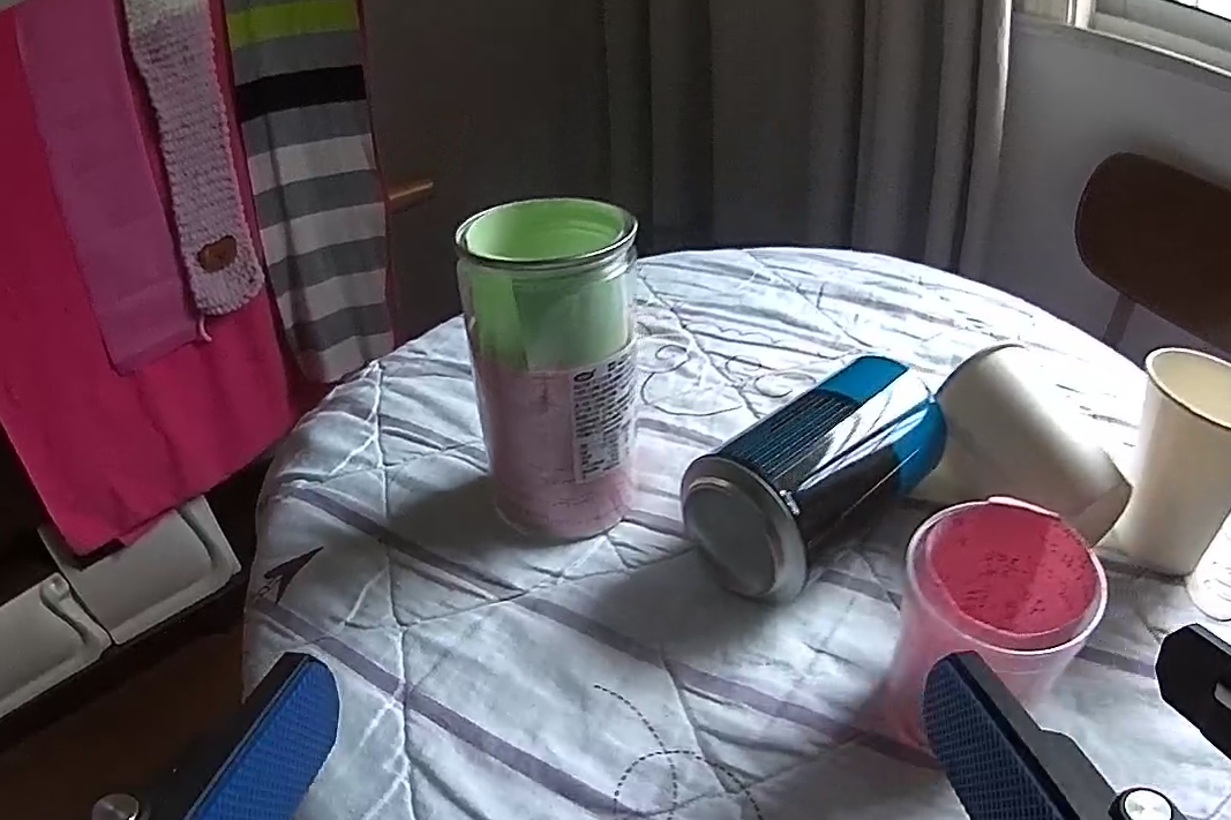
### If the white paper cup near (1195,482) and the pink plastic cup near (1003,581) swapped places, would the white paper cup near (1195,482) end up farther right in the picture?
no

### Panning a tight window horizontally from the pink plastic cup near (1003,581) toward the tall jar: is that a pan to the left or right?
left

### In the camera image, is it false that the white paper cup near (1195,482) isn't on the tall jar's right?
yes

